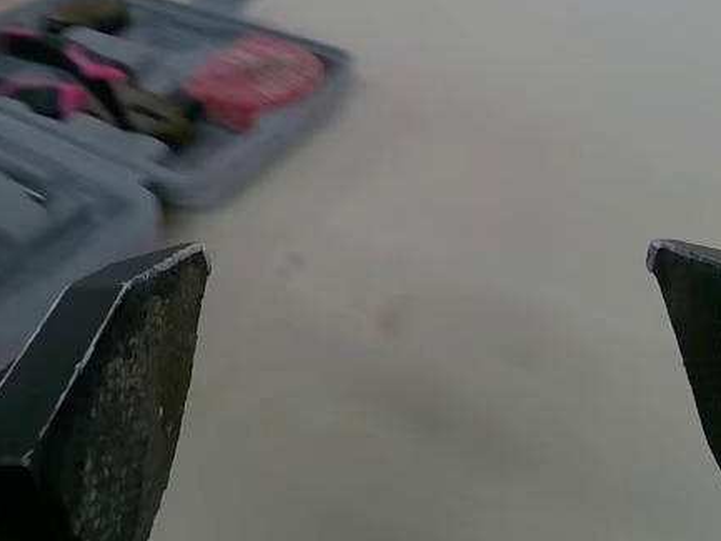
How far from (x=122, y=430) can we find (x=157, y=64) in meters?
0.283

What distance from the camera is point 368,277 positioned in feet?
0.759

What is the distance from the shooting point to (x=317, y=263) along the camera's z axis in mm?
236

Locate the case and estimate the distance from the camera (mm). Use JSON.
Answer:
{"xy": [85, 143], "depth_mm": 261}

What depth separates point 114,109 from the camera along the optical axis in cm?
28.0

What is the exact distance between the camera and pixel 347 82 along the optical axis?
307 millimetres

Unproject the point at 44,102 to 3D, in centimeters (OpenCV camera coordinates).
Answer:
(-14.0, -7.5, 28.4)

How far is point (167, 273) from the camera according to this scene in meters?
0.086

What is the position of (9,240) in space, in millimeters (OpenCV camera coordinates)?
(-124, -11, 229)

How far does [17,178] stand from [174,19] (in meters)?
0.141

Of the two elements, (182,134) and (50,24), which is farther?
(50,24)

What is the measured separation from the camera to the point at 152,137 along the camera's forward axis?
0.269 meters

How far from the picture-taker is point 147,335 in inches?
3.06

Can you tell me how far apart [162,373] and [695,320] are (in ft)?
0.235

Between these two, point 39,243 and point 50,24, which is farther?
point 50,24

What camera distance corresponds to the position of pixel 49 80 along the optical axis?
0.300m

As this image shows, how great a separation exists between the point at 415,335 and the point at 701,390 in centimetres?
12.6

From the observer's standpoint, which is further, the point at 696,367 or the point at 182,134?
the point at 182,134
